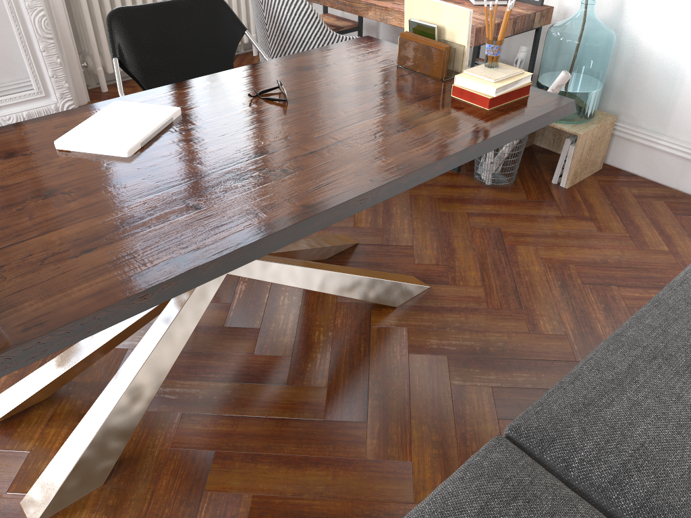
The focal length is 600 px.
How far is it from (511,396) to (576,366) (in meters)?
0.39

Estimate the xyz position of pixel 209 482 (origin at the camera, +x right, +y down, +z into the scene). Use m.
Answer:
(-0.38, 0.59, 1.67)

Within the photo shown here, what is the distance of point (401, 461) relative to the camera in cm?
173

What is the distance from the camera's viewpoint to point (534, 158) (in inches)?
131

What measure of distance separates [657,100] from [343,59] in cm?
169

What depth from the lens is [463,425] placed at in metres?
1.83

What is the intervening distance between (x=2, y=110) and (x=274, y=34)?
5.69 ft

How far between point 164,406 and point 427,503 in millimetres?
989

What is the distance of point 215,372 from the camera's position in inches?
78.8

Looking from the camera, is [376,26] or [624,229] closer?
[624,229]

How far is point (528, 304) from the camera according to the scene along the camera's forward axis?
230cm

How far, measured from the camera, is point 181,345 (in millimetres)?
1803

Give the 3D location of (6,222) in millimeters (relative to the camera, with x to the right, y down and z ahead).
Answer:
(-762, -112, 1344)

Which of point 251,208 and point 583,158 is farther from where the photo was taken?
point 583,158

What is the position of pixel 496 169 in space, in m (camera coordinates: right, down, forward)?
(0.77, -0.52, 3.05)

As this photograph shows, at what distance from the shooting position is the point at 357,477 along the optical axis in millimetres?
1683

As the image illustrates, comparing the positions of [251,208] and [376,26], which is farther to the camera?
[376,26]

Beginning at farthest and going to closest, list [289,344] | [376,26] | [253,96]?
[376,26], [289,344], [253,96]

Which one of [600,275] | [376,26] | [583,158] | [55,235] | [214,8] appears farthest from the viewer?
[376,26]

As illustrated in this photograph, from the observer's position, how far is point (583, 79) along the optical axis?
9.25 ft

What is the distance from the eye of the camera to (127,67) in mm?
2467

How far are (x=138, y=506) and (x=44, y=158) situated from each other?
969mm

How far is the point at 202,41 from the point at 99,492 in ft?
6.37
